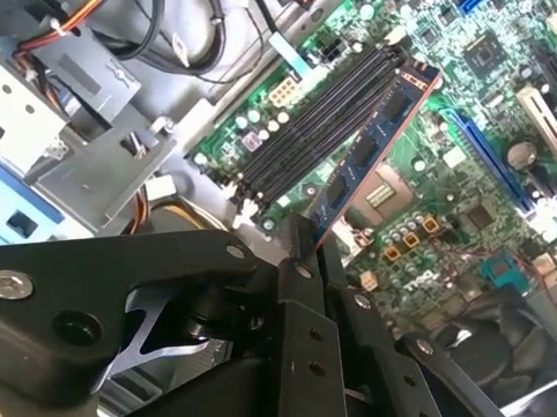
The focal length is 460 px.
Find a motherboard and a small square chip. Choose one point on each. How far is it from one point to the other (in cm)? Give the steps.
Motherboard: pixel (519, 147), depth: about 32.0 cm
Small square chip: pixel (483, 54), depth: about 29.6 cm
Difference across the image: about 6.5 cm
Depth difference = 32.0 - 29.6 = 2.4 cm
Straight-line distance = sqrt(difference across the image^2 + depth difference^2) = sqrt(6.5^2 + 2.4^2) = 6.9 cm
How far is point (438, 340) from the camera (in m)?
0.34
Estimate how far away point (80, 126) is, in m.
0.32
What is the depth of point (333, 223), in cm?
14.7
